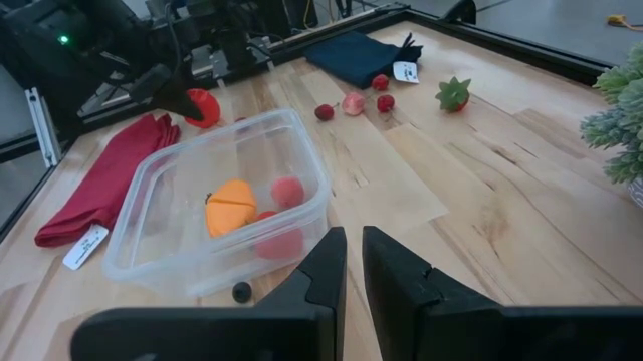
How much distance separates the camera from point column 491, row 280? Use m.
around 0.220 metres
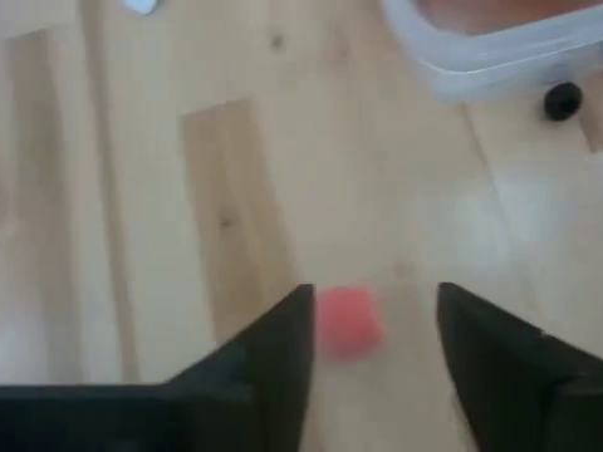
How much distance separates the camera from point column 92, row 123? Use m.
around 0.217 metres
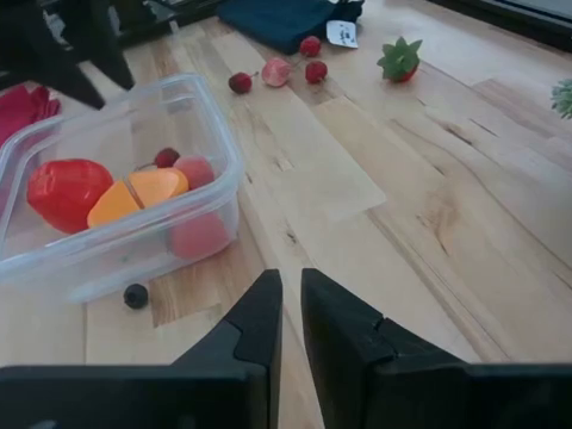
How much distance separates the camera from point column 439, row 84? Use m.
around 0.369 metres
